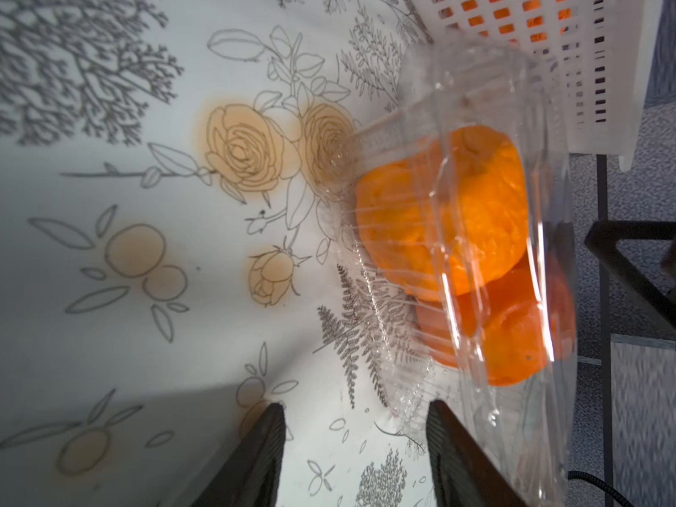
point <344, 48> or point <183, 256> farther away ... point <344, 48>
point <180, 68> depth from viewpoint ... 8.0 centimeters
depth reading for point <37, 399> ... 6.1 centimeters
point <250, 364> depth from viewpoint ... 9.4 centimeters
